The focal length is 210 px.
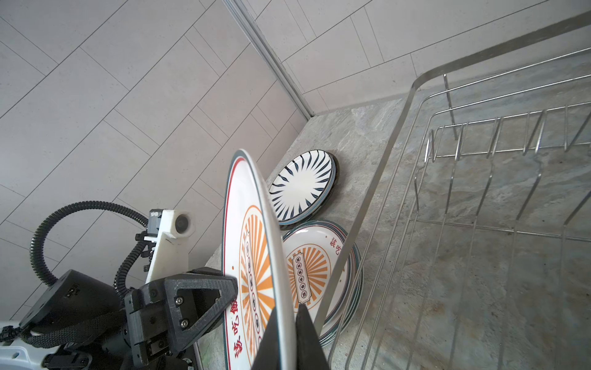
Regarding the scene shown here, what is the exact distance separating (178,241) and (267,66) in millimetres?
679

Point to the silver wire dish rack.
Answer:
[479, 192]

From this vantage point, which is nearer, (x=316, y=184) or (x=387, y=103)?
(x=316, y=184)

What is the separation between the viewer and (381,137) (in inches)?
18.22

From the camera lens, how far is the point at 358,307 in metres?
0.29

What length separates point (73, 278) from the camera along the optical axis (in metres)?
0.21

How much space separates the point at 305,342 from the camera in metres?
0.07

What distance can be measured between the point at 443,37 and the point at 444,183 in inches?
11.35

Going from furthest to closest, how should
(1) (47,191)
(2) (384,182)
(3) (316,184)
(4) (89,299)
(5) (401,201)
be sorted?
(1) (47,191) > (3) (316,184) > (2) (384,182) > (5) (401,201) > (4) (89,299)

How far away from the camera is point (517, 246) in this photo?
8.77 inches

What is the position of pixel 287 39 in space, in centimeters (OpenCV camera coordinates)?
(0.9, -44.8, 62.1)

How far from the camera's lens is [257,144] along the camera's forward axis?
0.75 m

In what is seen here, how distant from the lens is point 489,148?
29.6 centimetres

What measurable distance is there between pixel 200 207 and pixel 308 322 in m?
0.67

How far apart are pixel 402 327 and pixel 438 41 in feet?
1.60

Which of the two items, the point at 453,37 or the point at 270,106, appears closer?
the point at 453,37

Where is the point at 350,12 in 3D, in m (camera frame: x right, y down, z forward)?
(0.148, -0.388, 0.460)

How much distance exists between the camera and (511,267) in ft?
0.71

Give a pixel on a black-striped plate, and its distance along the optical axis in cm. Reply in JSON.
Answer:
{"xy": [300, 186], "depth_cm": 50.9}
